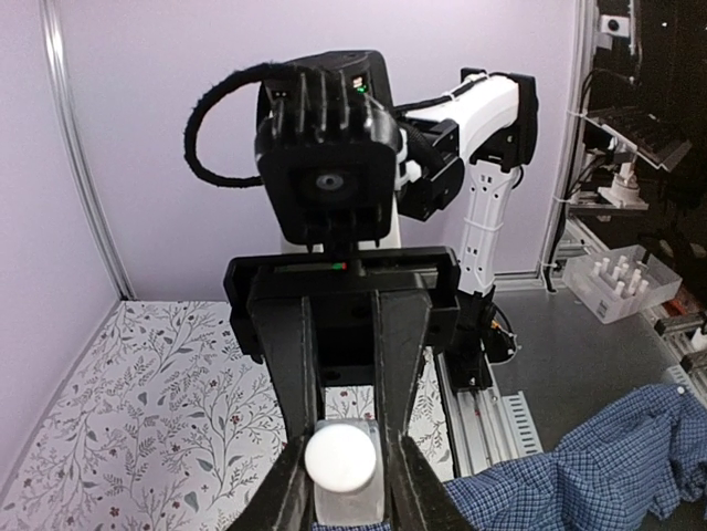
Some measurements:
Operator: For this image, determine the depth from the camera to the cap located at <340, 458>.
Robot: 7.5 centimeters
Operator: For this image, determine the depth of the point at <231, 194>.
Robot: 72.2 centimeters
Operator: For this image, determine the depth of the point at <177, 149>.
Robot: 67.8 centimeters
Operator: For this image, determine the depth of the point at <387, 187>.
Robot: 9.9 centimeters
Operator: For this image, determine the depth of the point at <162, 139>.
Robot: 66.2 centimeters
